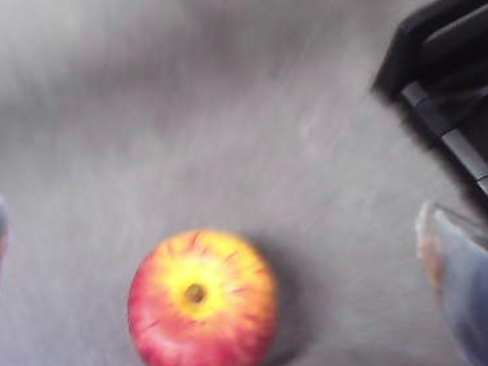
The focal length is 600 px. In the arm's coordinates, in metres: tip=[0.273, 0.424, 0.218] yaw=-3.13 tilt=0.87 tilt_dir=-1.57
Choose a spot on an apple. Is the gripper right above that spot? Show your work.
Apple: pixel (204, 304)
Where the gripper would land: (207, 322)
Gap right in the picture: about -0.002 m
Gap up in the picture: about 0.007 m
Picture right, in the arm's axes = (cos(yaw), sin(yaw)) = (cos(-3.13), sin(-3.13)) = (-1.000, -0.012)
Picture up, in the arm's axes = (-sin(yaw), cos(yaw)) = (0.012, -1.000)
Move = gap right * picture right + gap up * picture up = -0.002 * (-1.000, -0.012) + 0.007 * (0.012, -1.000) = (0.002, -0.007) m
Goal = tip + move = (0.273, 0.424) + (0.002, -0.007) = (0.275, 0.417) m
Length of the move = sqrt(0.002^2 + (-0.007)^2) = 0.007 m
Lined up (within 0.02 m)? 0.007 < 0.02, so yes
